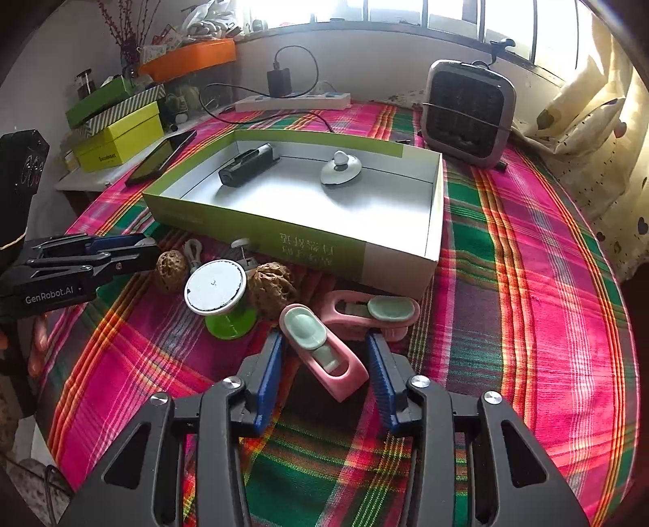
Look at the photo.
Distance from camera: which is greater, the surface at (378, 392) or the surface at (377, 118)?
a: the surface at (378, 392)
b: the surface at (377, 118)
b
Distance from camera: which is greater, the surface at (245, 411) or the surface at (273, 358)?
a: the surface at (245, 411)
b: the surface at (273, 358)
b
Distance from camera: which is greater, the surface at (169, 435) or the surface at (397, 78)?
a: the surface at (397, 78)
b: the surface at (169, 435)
a
